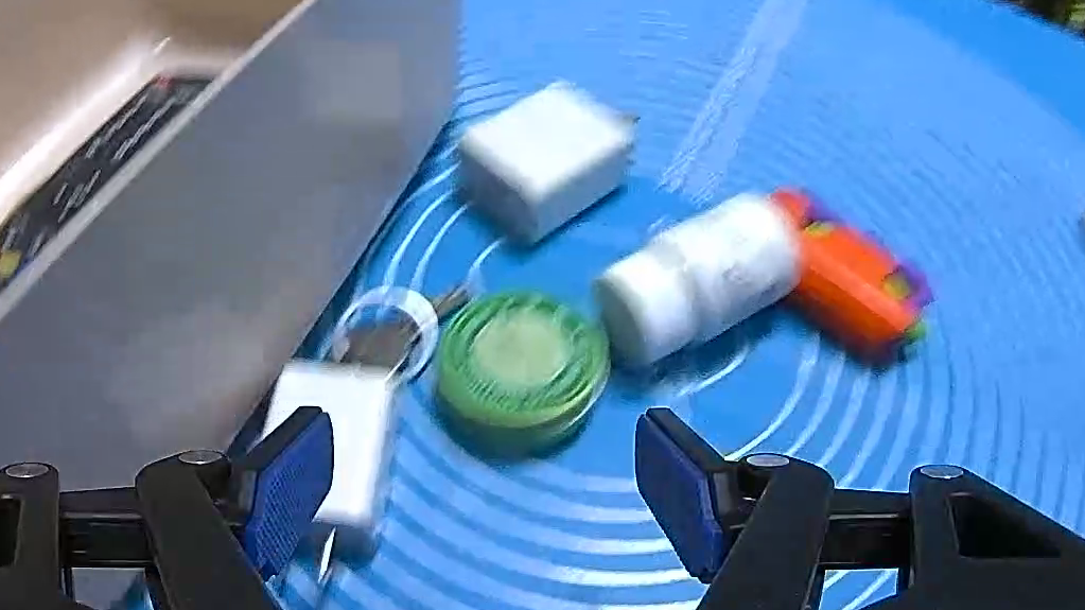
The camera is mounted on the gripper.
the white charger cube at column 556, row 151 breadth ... 6 centimetres
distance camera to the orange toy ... 24 centimetres
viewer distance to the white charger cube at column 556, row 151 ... 28 centimetres
